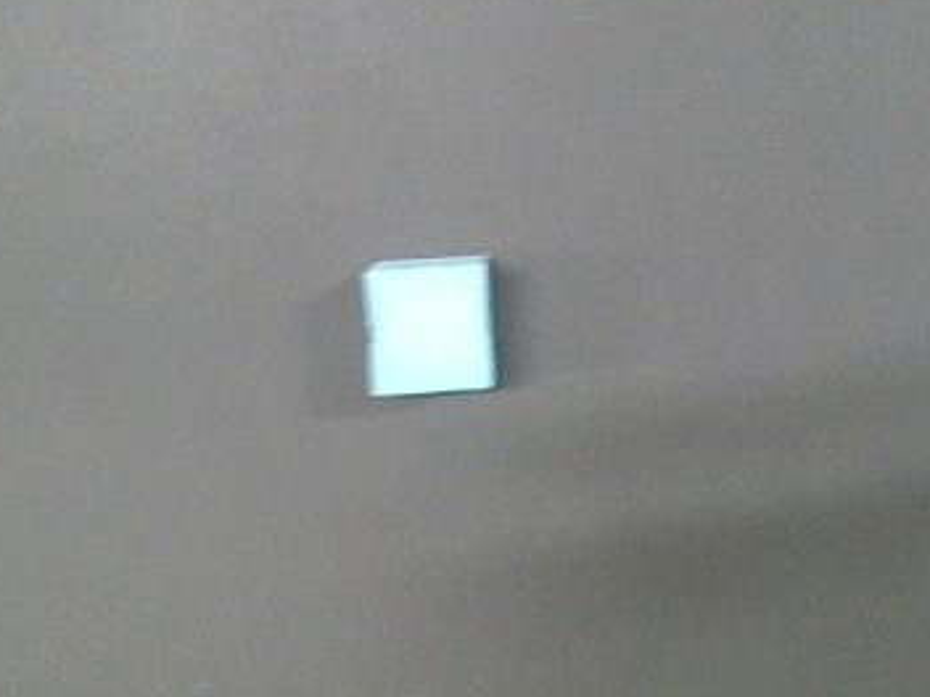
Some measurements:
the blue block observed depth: 0.499 meters
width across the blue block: 0.061 meters
